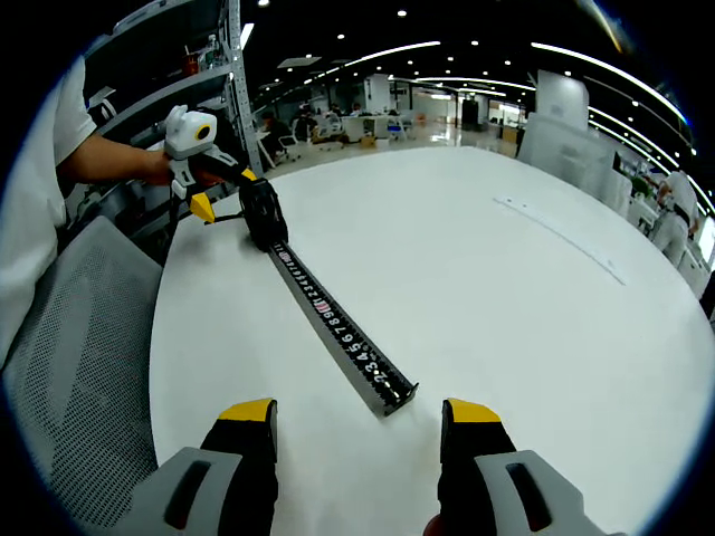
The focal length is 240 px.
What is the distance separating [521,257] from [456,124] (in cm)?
586.9

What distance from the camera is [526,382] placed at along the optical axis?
138 mm

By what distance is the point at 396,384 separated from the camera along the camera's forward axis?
0.454ft

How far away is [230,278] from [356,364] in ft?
0.61

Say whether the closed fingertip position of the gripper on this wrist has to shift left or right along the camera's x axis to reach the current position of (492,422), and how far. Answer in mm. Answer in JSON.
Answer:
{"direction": "right", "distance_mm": 49}

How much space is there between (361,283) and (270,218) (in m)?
0.14

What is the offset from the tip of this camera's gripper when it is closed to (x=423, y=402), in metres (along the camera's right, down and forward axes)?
(0.038, 0.019, 0.015)

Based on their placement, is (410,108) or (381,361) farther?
(410,108)

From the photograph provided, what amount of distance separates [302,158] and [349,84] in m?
2.60

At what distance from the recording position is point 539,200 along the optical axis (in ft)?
1.25

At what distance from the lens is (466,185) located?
0.41 meters

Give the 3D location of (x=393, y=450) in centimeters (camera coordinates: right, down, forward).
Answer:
(2.0, 10.4, 11.8)

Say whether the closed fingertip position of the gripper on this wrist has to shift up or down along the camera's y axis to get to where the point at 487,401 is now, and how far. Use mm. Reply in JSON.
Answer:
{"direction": "down", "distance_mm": 23}

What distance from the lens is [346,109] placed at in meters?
4.57

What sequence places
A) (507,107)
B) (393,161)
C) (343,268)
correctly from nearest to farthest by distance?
(343,268) < (393,161) < (507,107)

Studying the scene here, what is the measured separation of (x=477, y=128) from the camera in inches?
169.01

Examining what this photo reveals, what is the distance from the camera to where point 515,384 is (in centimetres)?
13.9

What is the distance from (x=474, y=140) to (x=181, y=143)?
538.1cm

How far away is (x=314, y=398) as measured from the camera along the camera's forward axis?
0.482 feet

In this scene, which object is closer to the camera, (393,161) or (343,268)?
(343,268)

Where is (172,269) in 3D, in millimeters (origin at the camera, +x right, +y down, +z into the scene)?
(-293, -19, 282)

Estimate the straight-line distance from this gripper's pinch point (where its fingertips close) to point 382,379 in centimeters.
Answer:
2.0

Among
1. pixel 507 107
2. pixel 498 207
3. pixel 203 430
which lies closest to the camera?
pixel 203 430

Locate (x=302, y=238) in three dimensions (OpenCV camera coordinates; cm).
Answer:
(-7.5, -5.6, 29.4)

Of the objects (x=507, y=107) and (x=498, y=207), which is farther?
(x=507, y=107)

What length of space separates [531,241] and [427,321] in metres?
0.22

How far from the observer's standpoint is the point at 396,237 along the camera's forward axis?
282 millimetres
